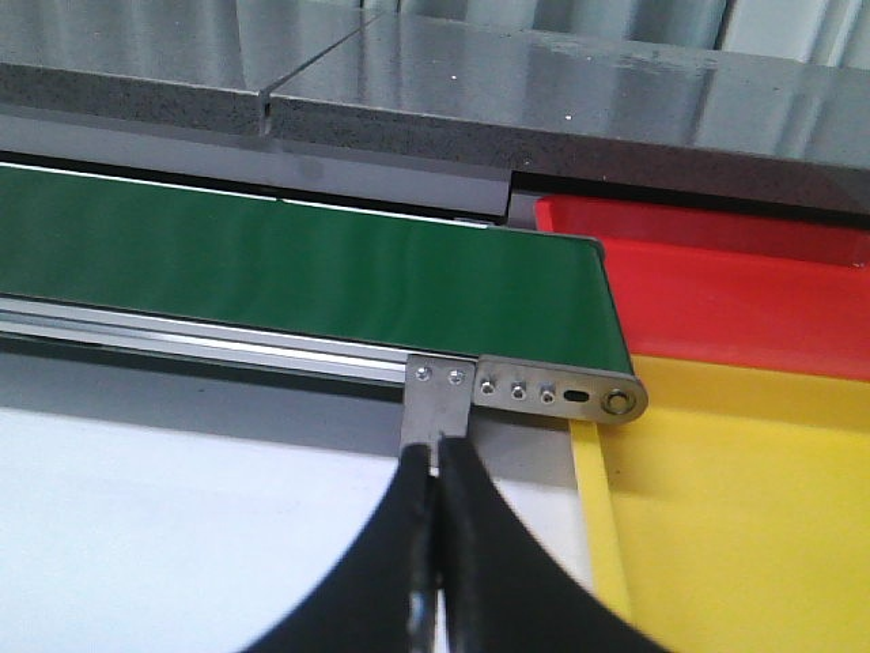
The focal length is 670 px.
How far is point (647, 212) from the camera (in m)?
0.604
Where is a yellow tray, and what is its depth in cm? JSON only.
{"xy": [726, 502], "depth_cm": 34.3}
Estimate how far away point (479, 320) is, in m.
0.345
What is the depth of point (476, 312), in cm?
35.3
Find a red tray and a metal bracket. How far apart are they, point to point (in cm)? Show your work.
Red tray: pixel (714, 286), depth ≈ 55.4 cm
Metal bracket: pixel (439, 384), depth ≈ 32.3 cm
Difference across the image ≈ 23.6 cm
Depth difference = 55.4 − 32.3 = 23.1 cm
Distance = √(difference across the image² + depth difference²) = √(23.6² + 23.1²) = 33.0 cm
